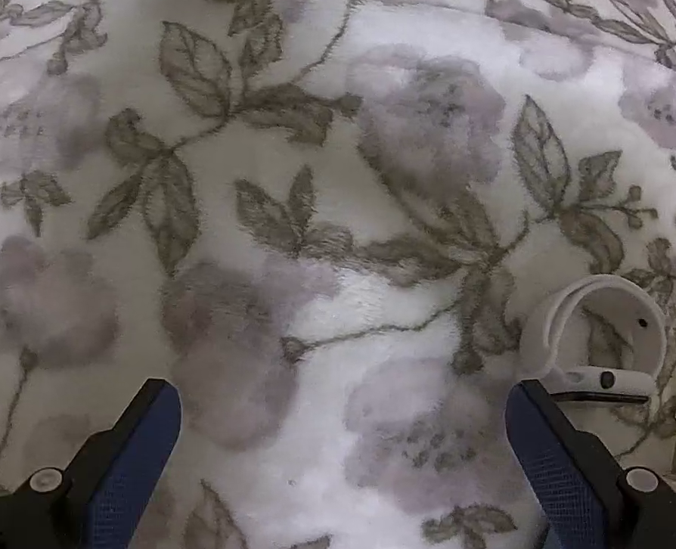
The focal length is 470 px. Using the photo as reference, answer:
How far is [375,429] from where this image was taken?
14.9cm

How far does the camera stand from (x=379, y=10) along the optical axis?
0.548 feet

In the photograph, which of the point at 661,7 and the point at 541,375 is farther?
the point at 661,7

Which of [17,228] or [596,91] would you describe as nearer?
[17,228]

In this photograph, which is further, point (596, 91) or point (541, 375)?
point (596, 91)

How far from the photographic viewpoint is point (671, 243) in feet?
0.552

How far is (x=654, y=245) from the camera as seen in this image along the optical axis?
0.549 feet

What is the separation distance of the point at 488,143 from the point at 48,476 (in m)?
0.174

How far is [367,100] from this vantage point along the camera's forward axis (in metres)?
0.166

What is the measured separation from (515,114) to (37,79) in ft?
0.675

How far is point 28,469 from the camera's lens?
0.448 feet

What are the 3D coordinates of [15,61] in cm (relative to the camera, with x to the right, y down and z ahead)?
(-15.1, -9.8, 16.1)

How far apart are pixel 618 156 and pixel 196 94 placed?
179 mm

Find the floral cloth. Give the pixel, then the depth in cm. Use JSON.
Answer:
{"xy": [265, 80], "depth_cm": 16.5}

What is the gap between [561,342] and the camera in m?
0.158

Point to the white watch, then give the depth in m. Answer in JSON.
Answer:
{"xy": [600, 339], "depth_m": 0.159}

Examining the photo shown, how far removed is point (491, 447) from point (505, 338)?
0.129 feet

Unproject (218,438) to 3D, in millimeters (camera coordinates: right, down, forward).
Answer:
(-40, 55, 145)

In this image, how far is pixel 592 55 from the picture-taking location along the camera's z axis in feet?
0.545
